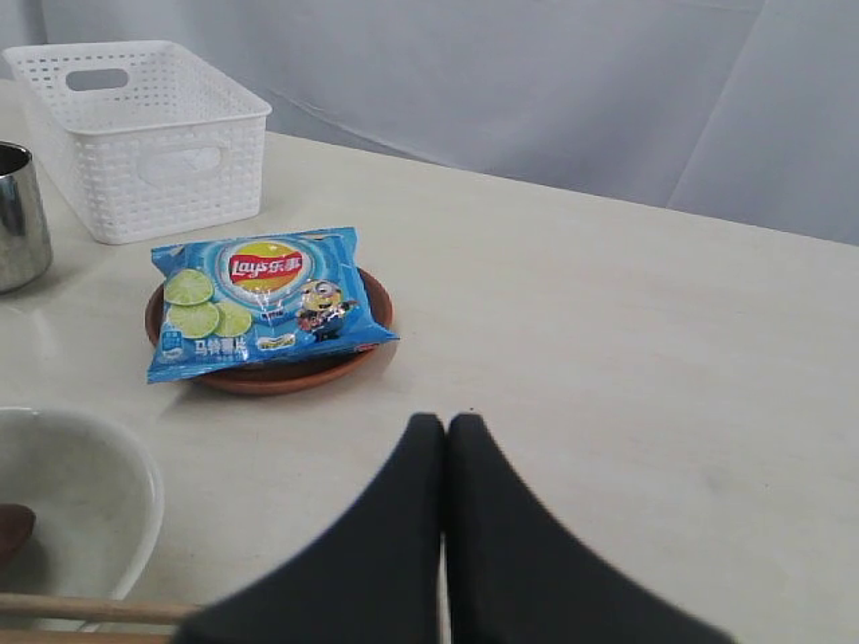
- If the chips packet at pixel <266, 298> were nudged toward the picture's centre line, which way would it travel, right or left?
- Right.
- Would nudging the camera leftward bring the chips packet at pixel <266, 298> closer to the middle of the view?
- Yes.
